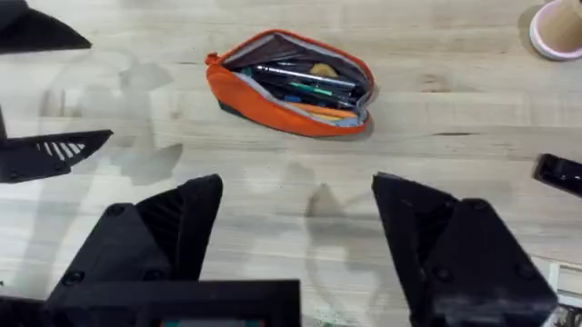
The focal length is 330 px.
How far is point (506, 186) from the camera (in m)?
0.429
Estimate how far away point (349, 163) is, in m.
0.464
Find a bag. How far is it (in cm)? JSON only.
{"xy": [247, 100], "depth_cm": 43.6}
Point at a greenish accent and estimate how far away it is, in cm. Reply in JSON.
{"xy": [316, 90], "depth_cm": 44.7}
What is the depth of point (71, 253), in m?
0.513
